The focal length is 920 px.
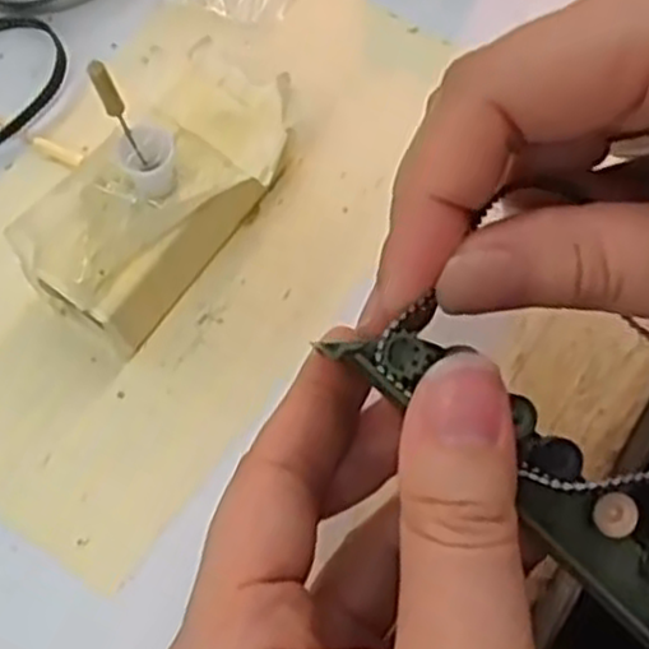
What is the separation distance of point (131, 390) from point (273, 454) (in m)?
0.081

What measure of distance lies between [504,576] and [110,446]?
132 mm

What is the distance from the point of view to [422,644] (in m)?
0.151

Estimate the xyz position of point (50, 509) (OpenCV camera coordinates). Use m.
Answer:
(-0.074, 0.050, 0.246)

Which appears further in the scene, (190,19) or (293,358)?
(190,19)

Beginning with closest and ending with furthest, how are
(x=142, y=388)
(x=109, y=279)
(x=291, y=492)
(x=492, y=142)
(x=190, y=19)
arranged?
(x=492, y=142)
(x=291, y=492)
(x=109, y=279)
(x=142, y=388)
(x=190, y=19)

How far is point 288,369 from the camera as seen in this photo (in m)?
0.257

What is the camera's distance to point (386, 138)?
0.912 feet

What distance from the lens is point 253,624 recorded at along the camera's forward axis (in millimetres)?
164

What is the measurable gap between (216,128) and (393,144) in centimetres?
6.0

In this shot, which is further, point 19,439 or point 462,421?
point 19,439

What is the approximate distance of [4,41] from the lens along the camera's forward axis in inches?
11.53

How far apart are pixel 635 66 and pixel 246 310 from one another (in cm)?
13.8

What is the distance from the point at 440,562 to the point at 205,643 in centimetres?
4.4

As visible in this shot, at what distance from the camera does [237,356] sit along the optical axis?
0.848 ft

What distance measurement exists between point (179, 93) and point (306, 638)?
14.8 cm

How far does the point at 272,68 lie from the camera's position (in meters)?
0.286

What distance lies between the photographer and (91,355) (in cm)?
25.9

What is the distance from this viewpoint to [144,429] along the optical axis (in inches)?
9.96

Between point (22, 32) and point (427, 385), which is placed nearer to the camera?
point (427, 385)

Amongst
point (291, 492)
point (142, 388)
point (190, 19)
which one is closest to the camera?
point (291, 492)

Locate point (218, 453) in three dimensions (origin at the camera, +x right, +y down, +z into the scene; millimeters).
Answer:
(-29, 35, 251)

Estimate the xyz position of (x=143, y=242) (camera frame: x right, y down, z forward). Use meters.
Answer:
(-0.046, -0.021, 0.233)
